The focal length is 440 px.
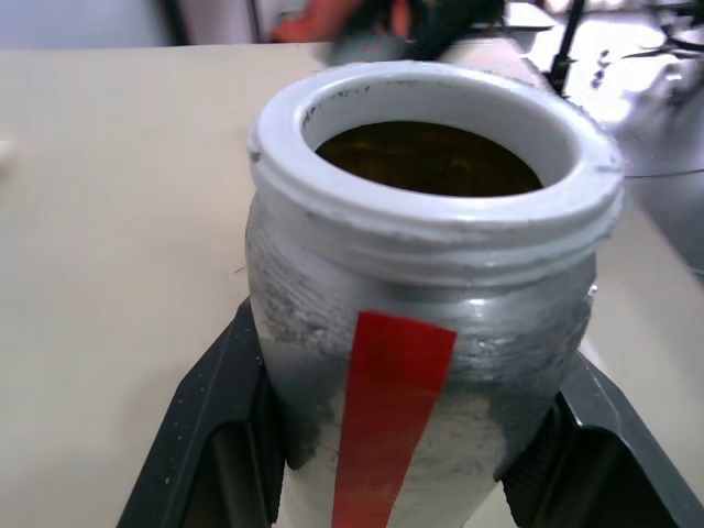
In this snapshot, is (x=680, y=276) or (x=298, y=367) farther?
(x=680, y=276)

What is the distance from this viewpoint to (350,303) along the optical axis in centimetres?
5.2

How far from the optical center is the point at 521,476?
67mm

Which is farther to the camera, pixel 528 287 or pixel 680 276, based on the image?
pixel 680 276

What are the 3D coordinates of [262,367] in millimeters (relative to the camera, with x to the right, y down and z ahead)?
(-13, 15, 65)

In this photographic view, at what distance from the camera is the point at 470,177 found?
0.069 m

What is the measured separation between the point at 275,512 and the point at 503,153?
67 mm

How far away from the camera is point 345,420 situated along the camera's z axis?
0.056 metres

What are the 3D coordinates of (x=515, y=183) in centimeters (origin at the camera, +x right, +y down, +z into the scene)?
(2.4, -1.2, 6.4)

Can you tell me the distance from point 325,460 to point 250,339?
0.071 ft

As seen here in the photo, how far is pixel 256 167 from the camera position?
54 millimetres

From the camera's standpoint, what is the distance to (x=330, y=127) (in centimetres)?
6.2

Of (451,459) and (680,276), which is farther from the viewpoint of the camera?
(680,276)

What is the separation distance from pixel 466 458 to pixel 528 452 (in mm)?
13

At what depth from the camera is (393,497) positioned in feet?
0.209

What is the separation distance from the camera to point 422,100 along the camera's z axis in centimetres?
6.4

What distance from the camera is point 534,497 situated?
2.57 inches

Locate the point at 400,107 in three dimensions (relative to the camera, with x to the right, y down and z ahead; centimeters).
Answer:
(0.7, -2.4, 6.5)

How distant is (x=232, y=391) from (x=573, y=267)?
48 millimetres

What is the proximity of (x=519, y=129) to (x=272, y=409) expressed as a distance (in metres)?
0.055
